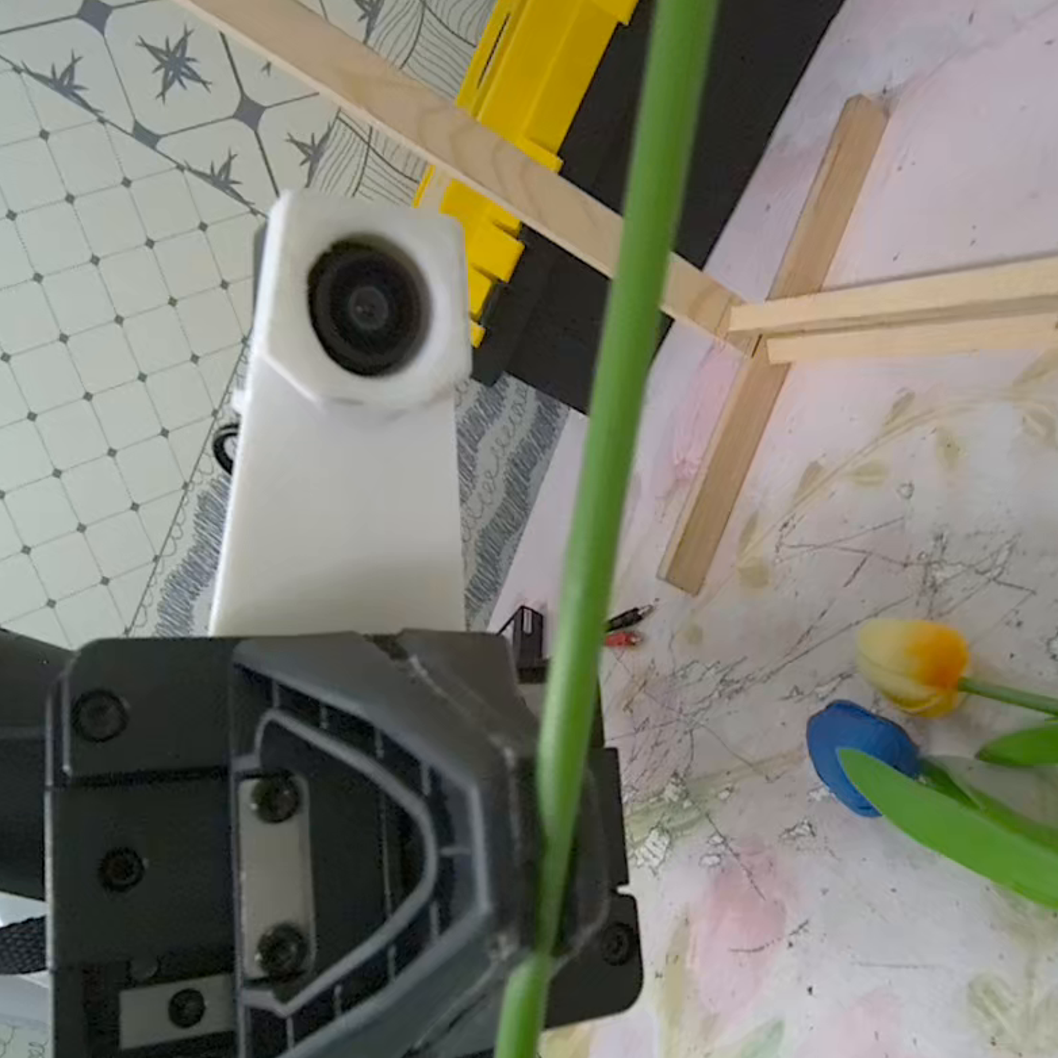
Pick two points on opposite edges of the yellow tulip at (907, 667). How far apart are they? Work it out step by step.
Actual size ≈ 3.8 cm
Edge pixels: (858, 664), (969, 672)
Size in the image = √((969 - 858)² + (672 - 664)²) = 111 px
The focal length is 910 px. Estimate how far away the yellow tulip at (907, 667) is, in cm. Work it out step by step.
Distance = focal length · actual size / size in the image = 910 · 3.8 / 111 = 31.2 cm
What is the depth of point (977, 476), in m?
0.368
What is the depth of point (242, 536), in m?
0.168
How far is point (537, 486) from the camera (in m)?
0.813
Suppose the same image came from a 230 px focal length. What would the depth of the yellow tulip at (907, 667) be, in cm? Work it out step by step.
Distance = focal length · actual size / size in the image = 230 · 3.8 / 111 = 7.9 cm
